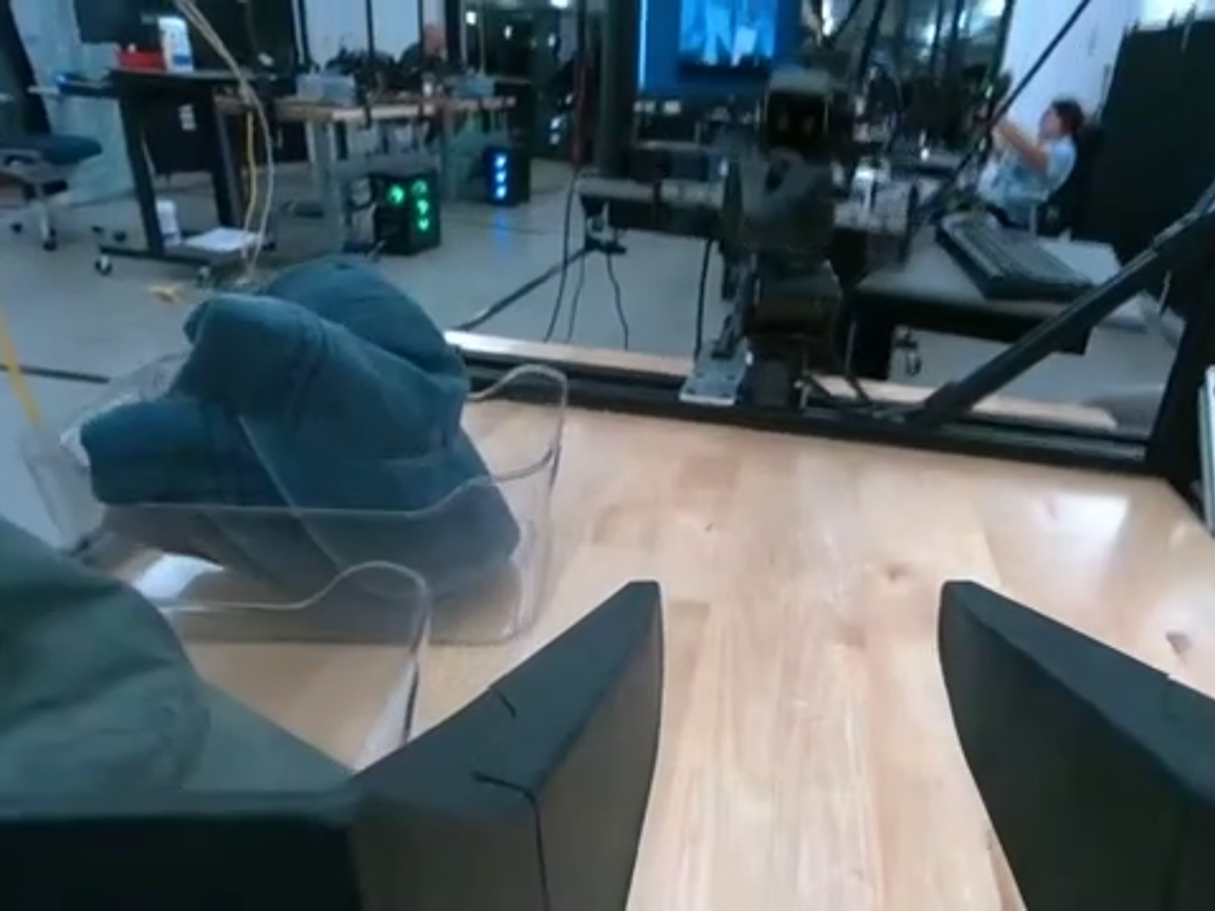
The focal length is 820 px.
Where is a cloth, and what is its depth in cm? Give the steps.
Pixel: (294, 469)
Edge pixels: (236, 295), (330, 586)
Size in pixels = √((330 - 236)² + (586 - 295)²) = 306 px
True size ≈ 15.3 cm
Distance = focal length × true size / size in pixels = 820 × 15.3 / 306 = 41.0 cm
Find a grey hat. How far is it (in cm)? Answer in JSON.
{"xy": [59, 707], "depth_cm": 24.5}
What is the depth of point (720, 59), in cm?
124.6
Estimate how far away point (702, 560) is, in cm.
54.5
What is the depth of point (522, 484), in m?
0.619
